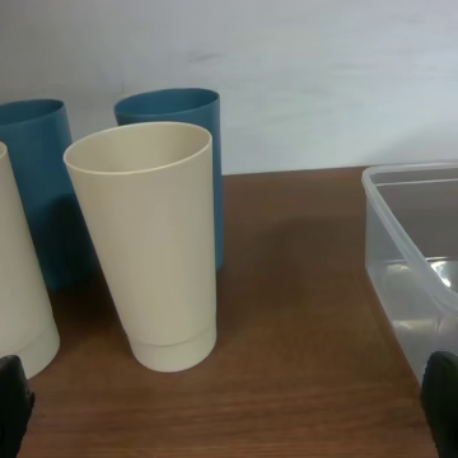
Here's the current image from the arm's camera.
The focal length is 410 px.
Q: Tell me where the blue cup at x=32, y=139 is, measured from the fingertips: x, y, z in cm, camera axes x right, y up, z backward.
A: [-15.9, 10.7, -23.7]
